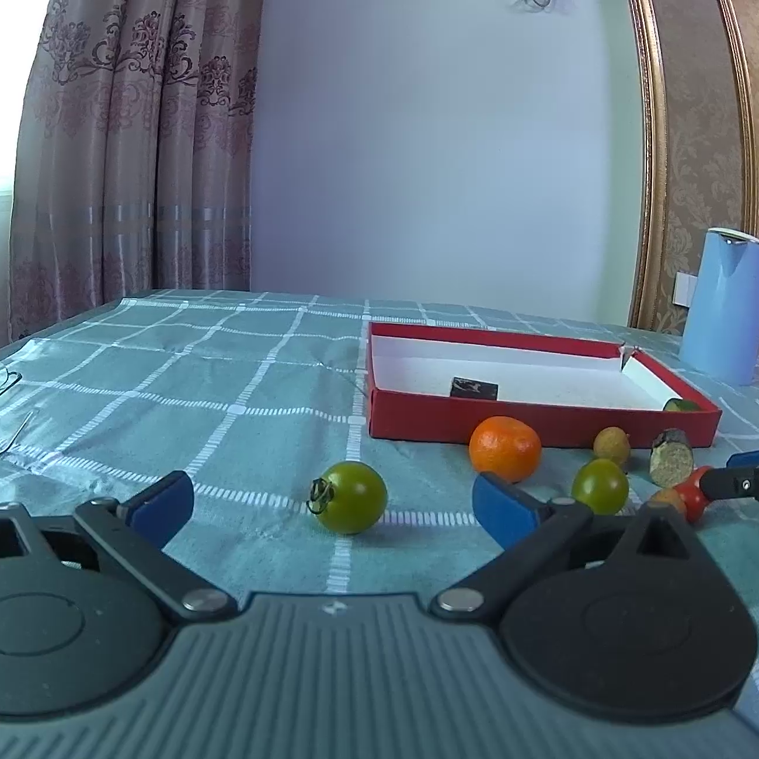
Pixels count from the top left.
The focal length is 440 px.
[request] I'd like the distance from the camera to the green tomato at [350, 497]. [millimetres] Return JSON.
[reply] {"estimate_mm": 184}
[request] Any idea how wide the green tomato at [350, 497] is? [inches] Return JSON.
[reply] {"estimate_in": 1.4}
